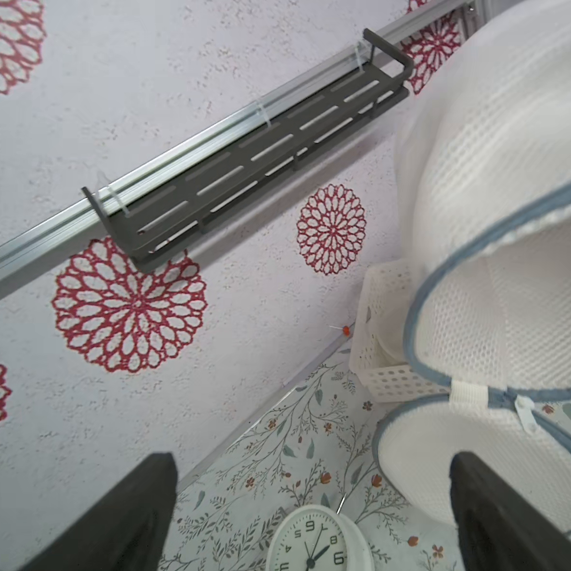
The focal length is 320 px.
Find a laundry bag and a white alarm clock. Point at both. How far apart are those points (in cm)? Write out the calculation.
Laundry bag: at (520, 193), depth ≈ 13.3 cm
White alarm clock: at (318, 546), depth ≈ 35.0 cm
Gap in the image plane ≈ 31.1 cm
Depth gap = 35.0 - 13.3 = 21.7 cm
Distance = √(gap in the image plane² + depth gap²) = √(31.1² + 21.7²) = 37.9 cm
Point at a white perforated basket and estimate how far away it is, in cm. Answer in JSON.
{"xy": [392, 277], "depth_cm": 65.3}
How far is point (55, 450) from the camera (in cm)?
49.6
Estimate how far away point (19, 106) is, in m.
0.38
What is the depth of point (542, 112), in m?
0.14
